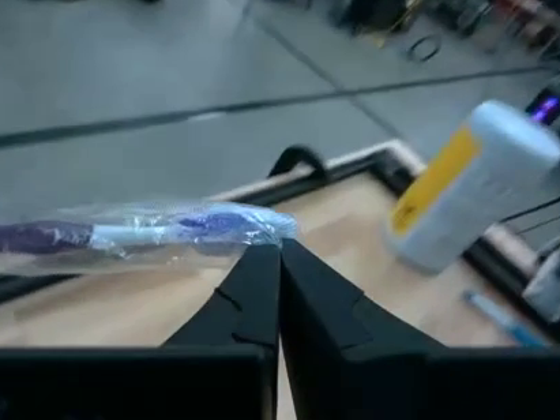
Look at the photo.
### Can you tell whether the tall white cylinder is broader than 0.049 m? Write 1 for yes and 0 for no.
1

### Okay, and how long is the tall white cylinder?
0.227 m.

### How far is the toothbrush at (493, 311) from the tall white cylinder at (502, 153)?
0.228 m.

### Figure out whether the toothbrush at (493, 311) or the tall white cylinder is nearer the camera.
The tall white cylinder.

